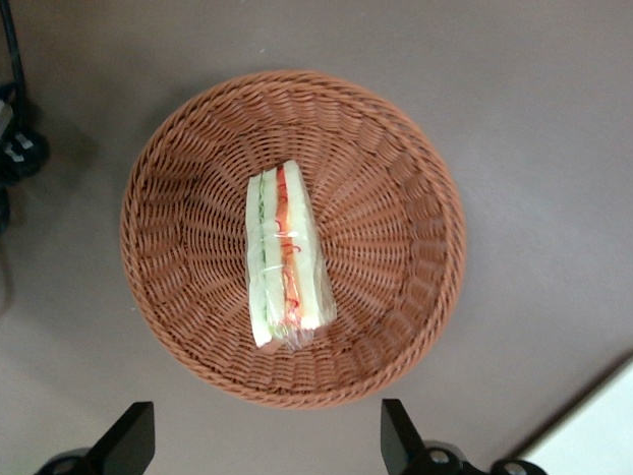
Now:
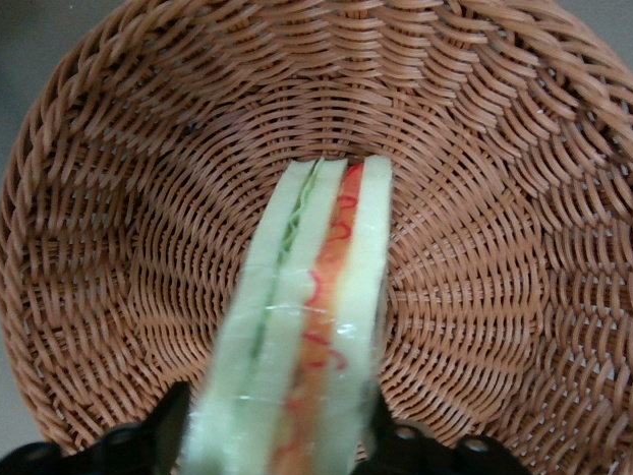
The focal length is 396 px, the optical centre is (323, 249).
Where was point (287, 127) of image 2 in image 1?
[243, 161]
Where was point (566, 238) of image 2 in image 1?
[395, 168]
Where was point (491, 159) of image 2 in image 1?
[347, 142]
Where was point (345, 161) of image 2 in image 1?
[276, 168]
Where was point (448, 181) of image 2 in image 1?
[331, 160]
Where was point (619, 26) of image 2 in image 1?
[383, 58]
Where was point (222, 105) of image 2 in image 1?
[207, 161]
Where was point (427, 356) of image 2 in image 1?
[357, 253]
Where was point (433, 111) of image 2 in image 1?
[309, 129]
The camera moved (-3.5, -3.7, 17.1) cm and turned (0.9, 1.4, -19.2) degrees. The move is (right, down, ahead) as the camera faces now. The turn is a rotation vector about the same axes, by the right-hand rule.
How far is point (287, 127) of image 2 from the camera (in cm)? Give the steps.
Match in image 1: (243, 161)
Lens distortion: small
Without the rotation = (243, 161) rotated by (-0.9, -1.4, 19.2) degrees = (266, 144)
Disparity in x = 266 - 287 = -21 px
Pixels from centre = 266 - 323 = -57 px
Depth = (focal length * move right - pixels from centre * move ahead) / disparity = (396 * (-3.5) - (-57) * 17.1) / (-21) = (-1386 - (-974.7)) / (-21) = -411.3 / (-21) = 19.6 cm
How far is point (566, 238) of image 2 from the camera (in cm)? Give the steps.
Match in image 1: (395, 168)
Lens distortion: small
Without the rotation = (395, 168) rotated by (-0.9, -1.4, 19.2) degrees = (406, 201)
Disparity in x = 406 - 566 = -160 px
Pixels from centre = 406 - 323 = 83 px
Depth = (focal length * move right - pixels from centre * move ahead) / disparity = (396 * (-3.5) - 83 * 17.1) / (-160) = (-1386 - 1419.3) / (-160) = -2805.3 / (-160) = 17.5 cm
